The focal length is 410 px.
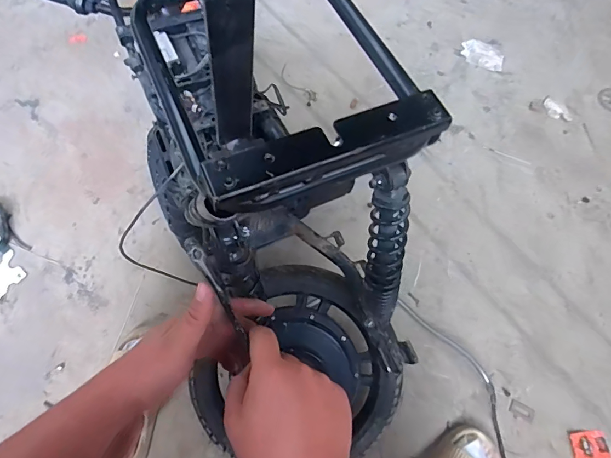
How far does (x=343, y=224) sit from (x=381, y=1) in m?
0.811

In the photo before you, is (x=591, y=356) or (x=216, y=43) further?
(x=591, y=356)

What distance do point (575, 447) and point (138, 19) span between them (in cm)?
100.6

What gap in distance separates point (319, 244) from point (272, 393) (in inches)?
15.47

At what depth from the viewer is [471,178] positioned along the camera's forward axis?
104.5 cm

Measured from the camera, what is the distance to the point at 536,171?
104.5 centimetres

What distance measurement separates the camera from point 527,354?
878 mm

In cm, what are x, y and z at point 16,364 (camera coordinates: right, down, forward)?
(-61.4, 28.8, 85.2)

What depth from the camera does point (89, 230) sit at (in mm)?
978

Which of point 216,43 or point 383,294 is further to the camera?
point 383,294

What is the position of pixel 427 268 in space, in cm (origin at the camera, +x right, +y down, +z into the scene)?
(27.7, 9.1, 95.1)

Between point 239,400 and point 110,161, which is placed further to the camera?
point 110,161

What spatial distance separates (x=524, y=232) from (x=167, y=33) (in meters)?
0.907

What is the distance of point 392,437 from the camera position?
0.815 metres

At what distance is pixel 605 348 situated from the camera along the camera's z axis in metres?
0.881

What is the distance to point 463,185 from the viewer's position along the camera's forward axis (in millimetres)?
1039

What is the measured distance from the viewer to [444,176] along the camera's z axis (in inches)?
41.33

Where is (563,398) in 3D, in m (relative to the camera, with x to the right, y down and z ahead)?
(0.517, 0.341, 0.845)

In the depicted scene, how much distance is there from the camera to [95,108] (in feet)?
3.574

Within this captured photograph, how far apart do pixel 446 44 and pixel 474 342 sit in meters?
0.862

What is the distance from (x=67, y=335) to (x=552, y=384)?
1.029m

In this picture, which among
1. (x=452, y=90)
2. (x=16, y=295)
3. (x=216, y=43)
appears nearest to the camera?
(x=216, y=43)

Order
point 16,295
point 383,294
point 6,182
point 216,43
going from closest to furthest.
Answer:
point 216,43, point 383,294, point 16,295, point 6,182
